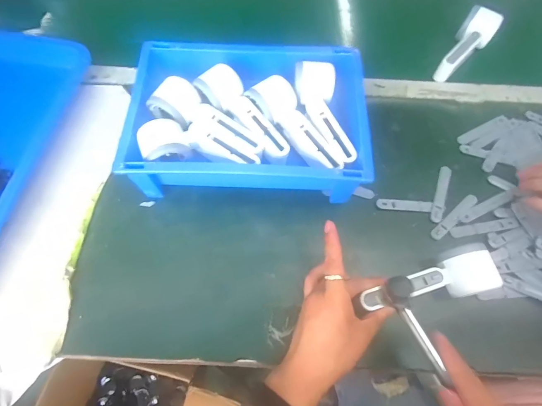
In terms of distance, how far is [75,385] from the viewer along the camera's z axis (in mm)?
853

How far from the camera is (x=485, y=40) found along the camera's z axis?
1.837 feet

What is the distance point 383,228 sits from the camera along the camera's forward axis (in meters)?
0.440

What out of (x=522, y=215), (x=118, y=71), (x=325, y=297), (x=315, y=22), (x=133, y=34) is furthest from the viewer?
(x=315, y=22)

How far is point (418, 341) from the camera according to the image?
1.000ft

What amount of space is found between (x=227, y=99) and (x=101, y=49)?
587 millimetres

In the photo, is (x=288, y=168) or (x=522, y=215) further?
(x=522, y=215)

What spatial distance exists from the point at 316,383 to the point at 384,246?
20.0cm

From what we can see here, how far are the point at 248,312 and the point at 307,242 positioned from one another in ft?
0.382

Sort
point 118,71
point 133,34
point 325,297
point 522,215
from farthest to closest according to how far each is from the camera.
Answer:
point 133,34 > point 118,71 > point 522,215 > point 325,297

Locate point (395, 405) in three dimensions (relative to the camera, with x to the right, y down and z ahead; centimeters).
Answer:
(17.0, 27.7, 43.9)

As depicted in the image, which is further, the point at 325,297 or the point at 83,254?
the point at 83,254

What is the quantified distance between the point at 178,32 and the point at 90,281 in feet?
2.598

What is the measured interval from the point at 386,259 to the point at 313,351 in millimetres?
170

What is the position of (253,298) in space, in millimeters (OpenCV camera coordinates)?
(-22, 119, 400)

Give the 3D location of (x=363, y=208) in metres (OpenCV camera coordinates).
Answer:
(0.130, 0.008, 0.452)

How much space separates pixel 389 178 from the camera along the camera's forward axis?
47.1cm

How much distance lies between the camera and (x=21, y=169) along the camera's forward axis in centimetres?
43.0

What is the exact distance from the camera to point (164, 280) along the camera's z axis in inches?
16.21

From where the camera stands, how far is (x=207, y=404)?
2.305 ft

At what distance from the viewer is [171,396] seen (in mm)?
999

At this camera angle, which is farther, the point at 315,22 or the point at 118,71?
the point at 315,22

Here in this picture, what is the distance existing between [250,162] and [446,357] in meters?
0.288
